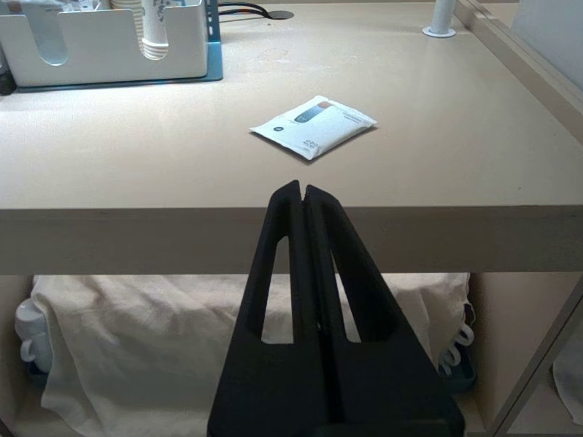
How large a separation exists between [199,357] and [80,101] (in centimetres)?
43.1

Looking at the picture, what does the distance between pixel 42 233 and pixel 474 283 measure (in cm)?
66.5

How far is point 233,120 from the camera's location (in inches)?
23.00

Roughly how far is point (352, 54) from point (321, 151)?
0.990 ft

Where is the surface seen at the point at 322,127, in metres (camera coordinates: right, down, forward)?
(0.036, -0.107, 0.561)

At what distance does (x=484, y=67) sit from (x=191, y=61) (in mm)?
429

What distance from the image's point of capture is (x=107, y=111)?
599 mm

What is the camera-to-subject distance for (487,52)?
2.525 ft

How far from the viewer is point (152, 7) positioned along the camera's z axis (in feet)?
2.01

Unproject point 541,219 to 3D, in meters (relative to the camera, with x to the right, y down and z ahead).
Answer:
(0.242, 0.001, 0.478)

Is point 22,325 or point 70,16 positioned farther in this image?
point 22,325

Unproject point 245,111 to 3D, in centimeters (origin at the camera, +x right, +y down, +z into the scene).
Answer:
(-5.9, -13.7, 60.5)

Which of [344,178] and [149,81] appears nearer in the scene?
[344,178]

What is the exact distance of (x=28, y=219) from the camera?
450 millimetres

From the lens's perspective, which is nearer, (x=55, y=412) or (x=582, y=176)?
(x=582, y=176)

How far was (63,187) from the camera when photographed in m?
0.47

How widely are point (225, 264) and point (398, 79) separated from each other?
1.232ft

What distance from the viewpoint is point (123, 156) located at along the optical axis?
0.52 metres

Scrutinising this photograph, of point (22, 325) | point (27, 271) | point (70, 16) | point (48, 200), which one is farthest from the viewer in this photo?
point (22, 325)

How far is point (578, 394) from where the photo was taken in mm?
835

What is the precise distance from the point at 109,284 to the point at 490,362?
2.047ft

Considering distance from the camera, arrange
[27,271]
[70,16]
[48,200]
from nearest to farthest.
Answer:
[48,200] < [27,271] < [70,16]

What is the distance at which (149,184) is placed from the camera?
477 mm
